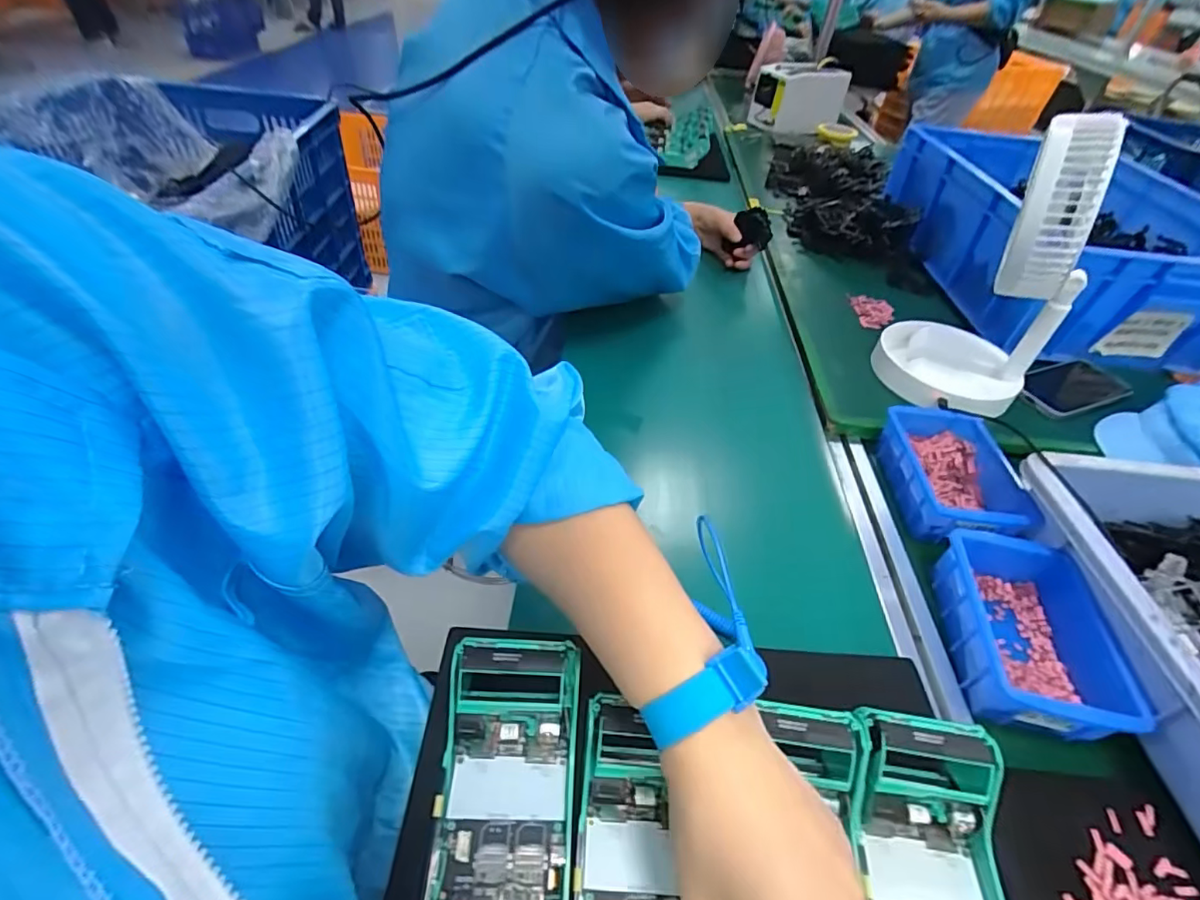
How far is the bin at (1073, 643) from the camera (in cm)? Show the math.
Edge pixels: (968, 529), (1075, 740)
True span ≈ 18.5 cm
Apparent span = √((1075 − 968)² + (740 − 529)²) = 237 px
Focal length ≈ 550 px
Depth = focal length × true span ÷ apparent span = 550 × 18.5 ÷ 237 = 42.9 cm
